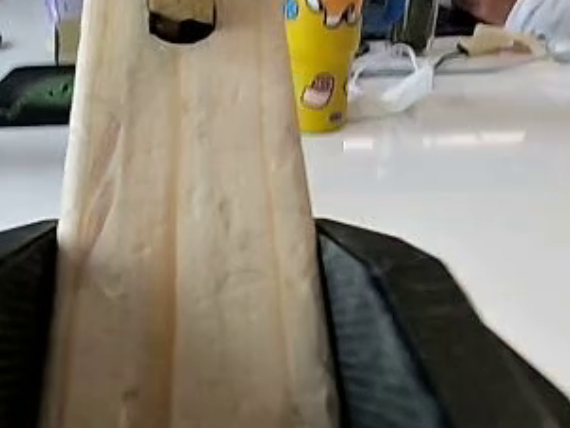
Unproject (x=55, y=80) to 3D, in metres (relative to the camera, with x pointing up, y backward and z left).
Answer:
(0.182, -0.730, 0.309)

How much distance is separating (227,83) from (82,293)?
0.045 meters

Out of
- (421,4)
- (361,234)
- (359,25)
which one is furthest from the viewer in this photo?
(421,4)

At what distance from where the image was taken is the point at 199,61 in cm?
10.1

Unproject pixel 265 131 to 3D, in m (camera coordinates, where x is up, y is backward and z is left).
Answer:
(0.014, -0.096, 0.003)

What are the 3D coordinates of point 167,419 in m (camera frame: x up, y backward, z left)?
(-0.026, -0.072, 0.015)

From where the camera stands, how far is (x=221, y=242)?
0.084m

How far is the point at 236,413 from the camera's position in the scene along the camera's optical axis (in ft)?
0.240

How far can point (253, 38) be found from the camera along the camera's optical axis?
0.105 meters

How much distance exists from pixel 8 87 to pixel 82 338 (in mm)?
726

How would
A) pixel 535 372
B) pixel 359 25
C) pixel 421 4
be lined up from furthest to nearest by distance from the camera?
pixel 421 4 > pixel 359 25 > pixel 535 372

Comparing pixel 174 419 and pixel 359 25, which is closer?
pixel 174 419

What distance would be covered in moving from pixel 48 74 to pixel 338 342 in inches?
30.65

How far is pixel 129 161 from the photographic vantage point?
0.090 m

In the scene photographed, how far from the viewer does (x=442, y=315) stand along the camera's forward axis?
0.067 metres

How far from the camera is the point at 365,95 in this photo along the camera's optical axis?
65.9 cm

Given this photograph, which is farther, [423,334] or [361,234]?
[361,234]

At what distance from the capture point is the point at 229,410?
0.073 meters

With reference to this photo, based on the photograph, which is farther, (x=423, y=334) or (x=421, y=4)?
(x=421, y=4)

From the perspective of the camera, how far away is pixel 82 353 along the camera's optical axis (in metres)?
0.074

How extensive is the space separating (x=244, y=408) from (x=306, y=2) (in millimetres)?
493
